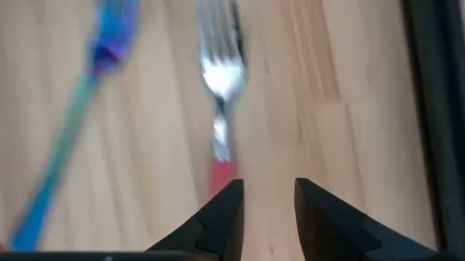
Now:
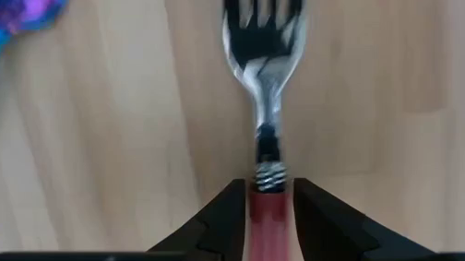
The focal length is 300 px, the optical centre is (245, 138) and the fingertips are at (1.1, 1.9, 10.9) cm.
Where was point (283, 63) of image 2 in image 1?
[235, 82]
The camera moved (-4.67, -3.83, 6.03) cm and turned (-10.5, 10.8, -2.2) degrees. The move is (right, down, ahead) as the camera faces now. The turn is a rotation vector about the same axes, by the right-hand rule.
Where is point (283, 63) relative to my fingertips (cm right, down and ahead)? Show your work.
Same point in image 1: (235, 82)
Lens distortion: small
Without the rotation = (235, 82) rotated by (10.5, -10.8, 2.2) degrees = (179, 19)
Shift in x = 179 - 283 = -104 px
Pixels from centre = 179 - 245 = -66 px
Depth = (focal length * move right - pixels from centre * move ahead) / shift = (300 * (-4.67) - (-66) * 6.03) / (-104) = (-1401 - (-397.98)) / (-104) = -1003.02 / (-104) = 9.6 cm
Right of the camera = (x - centre x) * depth / focal length = (283 - 245) * 9.6 / 300 = 1.2 cm
Down from the camera = (y - centre y) * depth / focal length = (63 - 138) * 9.6 / 300 = -2.4 cm
Offset = (right, down, depth) - fingertips = (1.2, -2.4, 9.6) - (1.1, 1.9, 10.9) = (0.1, -4.3, -1.3) cm
Between the fingers? no
